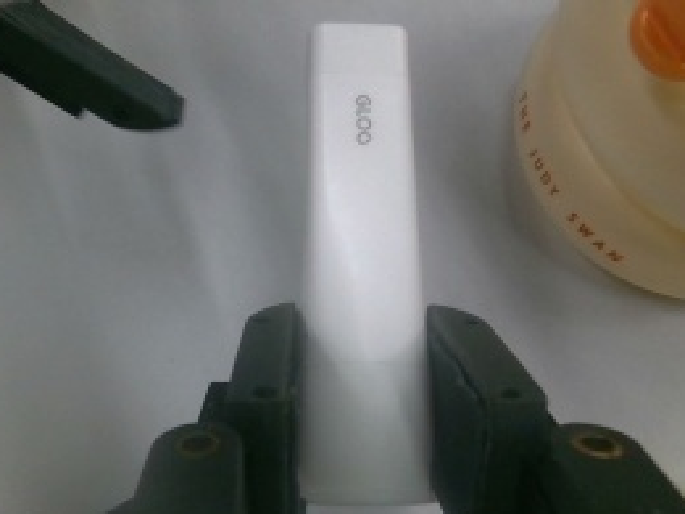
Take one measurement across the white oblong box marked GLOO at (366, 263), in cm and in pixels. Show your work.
Actual size ~ 1.6 cm
Edge pixels: (306, 263), (417, 263)
Size in pixels = 417 - 306 = 111 px
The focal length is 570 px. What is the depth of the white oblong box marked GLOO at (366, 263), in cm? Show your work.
Distance = focal length * actual size / size in pixels = 570 * 1.6 / 111 = 8.2 cm
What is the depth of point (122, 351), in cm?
16.7
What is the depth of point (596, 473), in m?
0.061
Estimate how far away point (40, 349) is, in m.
0.169
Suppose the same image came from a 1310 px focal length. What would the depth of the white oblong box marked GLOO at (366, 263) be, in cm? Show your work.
Distance = focal length * actual size / size in pixels = 1310 * 1.6 / 111 = 18.9 cm
